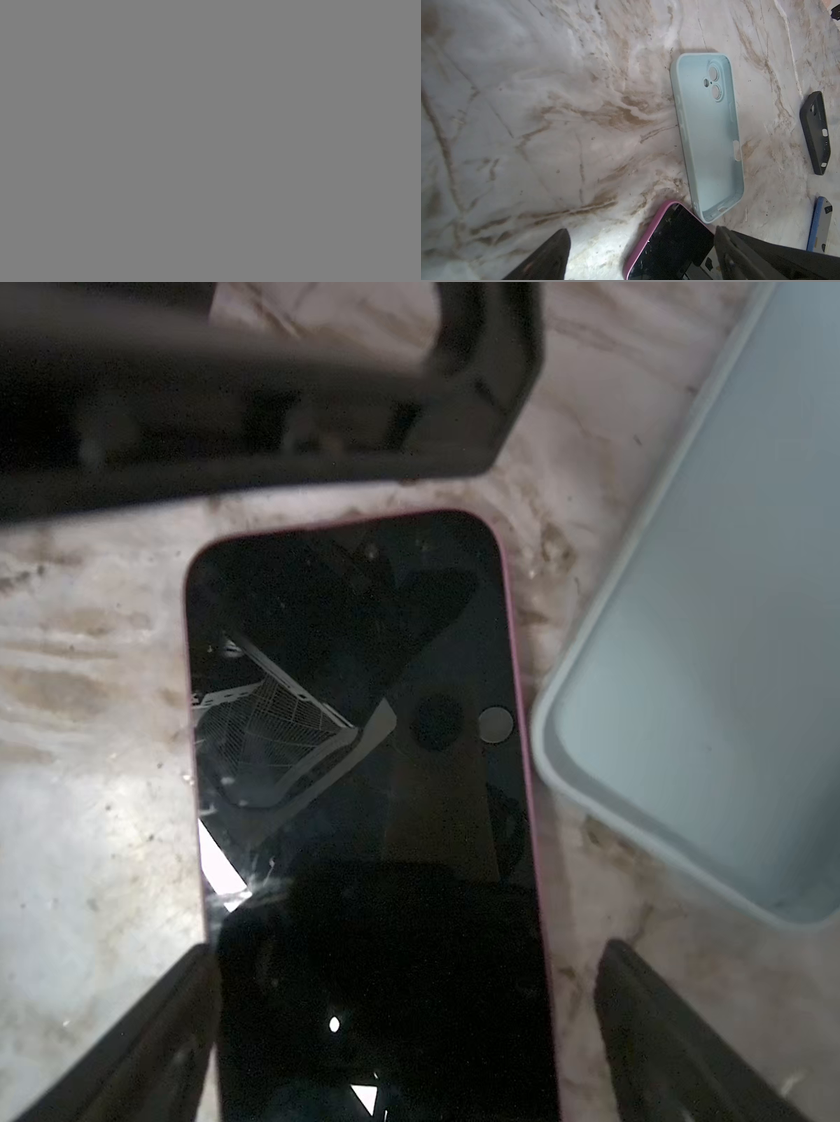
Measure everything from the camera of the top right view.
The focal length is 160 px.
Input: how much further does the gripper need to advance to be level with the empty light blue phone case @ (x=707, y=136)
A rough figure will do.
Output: 91 millimeters
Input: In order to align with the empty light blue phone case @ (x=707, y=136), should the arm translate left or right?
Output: Right
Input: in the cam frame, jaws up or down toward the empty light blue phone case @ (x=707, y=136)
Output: Up
